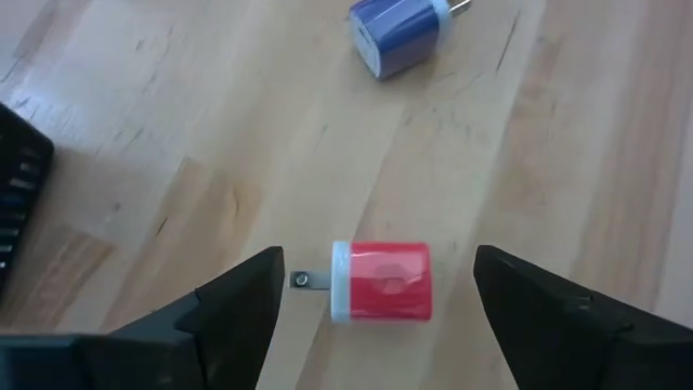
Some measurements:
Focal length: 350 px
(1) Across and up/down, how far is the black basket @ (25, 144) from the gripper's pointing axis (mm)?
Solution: 149 mm left, 26 mm up
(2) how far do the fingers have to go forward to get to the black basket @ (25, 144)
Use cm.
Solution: 5.1 cm
